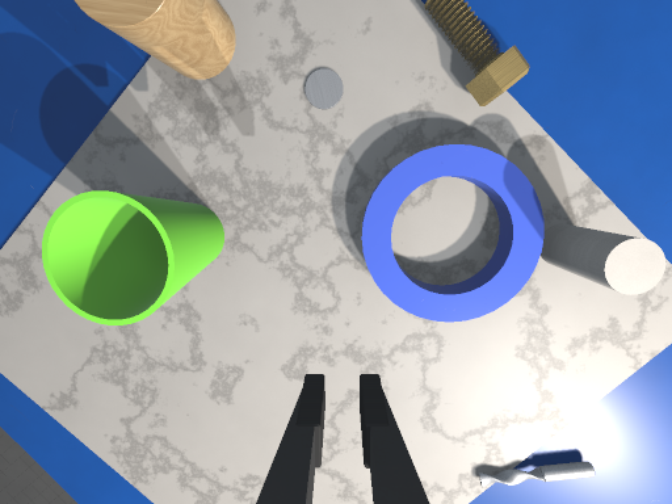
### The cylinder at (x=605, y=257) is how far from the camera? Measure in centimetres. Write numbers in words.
Nineteen centimetres.

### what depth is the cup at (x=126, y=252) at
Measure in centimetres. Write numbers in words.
Twenty-four centimetres.

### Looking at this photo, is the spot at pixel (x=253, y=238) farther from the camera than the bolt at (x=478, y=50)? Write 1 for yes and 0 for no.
1

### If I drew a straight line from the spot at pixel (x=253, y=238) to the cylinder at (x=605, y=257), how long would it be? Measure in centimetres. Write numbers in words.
Twenty-one centimetres.

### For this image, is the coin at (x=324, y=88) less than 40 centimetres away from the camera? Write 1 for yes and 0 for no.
1

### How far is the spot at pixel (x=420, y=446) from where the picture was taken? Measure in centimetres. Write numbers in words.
Twenty-nine centimetres.

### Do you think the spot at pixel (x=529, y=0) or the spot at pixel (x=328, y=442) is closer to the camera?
The spot at pixel (x=529, y=0).

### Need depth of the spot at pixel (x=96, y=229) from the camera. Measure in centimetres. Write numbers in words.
Twenty-one centimetres.

